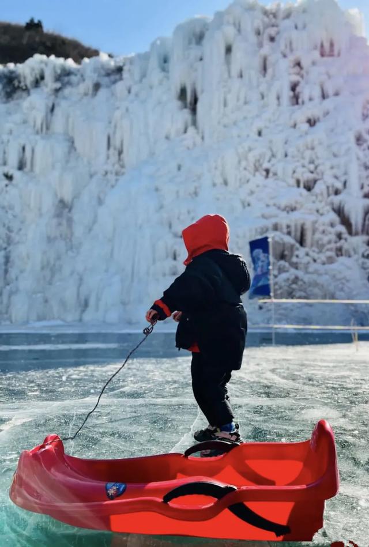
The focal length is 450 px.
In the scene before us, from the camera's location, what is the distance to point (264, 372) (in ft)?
16.1

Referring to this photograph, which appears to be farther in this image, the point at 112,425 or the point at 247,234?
the point at 247,234

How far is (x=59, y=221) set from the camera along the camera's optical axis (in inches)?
718

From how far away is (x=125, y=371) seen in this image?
5020 millimetres

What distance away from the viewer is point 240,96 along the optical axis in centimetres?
1708

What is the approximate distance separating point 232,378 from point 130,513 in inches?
130

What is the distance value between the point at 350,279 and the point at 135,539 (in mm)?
15425

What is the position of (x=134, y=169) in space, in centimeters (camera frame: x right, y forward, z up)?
(-206, 1831, 424)

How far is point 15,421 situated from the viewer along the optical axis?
264cm

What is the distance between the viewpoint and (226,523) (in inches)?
47.9

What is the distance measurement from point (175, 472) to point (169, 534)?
1.14ft

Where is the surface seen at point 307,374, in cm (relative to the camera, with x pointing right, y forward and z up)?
(129, 471, -106)

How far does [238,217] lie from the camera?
16219 millimetres

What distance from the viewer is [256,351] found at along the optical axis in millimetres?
7617

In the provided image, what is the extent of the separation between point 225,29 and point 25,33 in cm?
1647

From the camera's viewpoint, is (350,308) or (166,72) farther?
(166,72)

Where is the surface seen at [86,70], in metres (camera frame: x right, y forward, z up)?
(-4.37, 20.05, 9.10)

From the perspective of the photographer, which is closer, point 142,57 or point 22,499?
point 22,499

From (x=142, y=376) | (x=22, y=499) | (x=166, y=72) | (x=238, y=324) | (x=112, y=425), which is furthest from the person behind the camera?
(x=166, y=72)

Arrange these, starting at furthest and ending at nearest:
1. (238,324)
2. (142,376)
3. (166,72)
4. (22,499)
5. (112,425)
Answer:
1. (166,72)
2. (142,376)
3. (112,425)
4. (238,324)
5. (22,499)

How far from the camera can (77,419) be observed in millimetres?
2699

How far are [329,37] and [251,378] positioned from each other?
16829mm

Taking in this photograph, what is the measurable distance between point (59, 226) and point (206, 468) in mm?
17546
